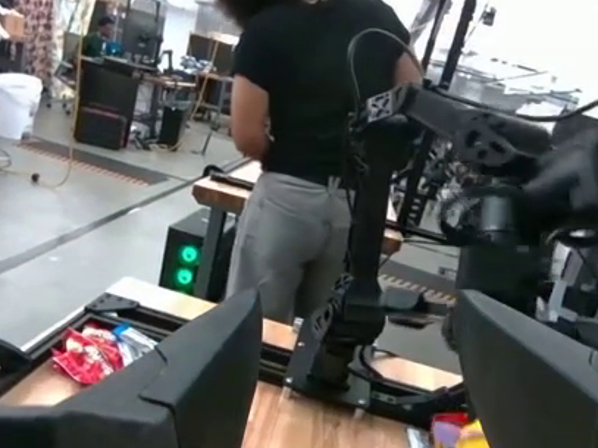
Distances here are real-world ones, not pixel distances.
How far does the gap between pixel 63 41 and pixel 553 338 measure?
5.91m

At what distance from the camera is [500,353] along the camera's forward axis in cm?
8.3

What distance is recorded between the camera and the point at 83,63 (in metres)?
5.21

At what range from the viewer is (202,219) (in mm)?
2430

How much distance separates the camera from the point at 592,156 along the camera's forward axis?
317 millimetres

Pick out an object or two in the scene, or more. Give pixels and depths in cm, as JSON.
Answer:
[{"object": "person", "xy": [304, 125], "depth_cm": 101.1}]

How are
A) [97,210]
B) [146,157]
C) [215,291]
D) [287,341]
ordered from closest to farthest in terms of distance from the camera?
1. [287,341]
2. [215,291]
3. [97,210]
4. [146,157]

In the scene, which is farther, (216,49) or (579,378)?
(216,49)

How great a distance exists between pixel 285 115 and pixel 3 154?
4.48m

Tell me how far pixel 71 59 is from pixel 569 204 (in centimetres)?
575.7

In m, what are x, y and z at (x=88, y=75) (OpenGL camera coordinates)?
(-2.265, 1.604, -5.255)

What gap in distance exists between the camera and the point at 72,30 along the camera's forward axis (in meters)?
5.06

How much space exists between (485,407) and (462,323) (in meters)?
0.02

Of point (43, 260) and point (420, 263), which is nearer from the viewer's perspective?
point (43, 260)

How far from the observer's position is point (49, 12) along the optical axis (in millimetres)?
4972

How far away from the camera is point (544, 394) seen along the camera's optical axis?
7.0 centimetres

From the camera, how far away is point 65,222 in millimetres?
3423

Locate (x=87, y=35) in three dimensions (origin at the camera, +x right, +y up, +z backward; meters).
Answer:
(-2.231, 1.989, -5.142)
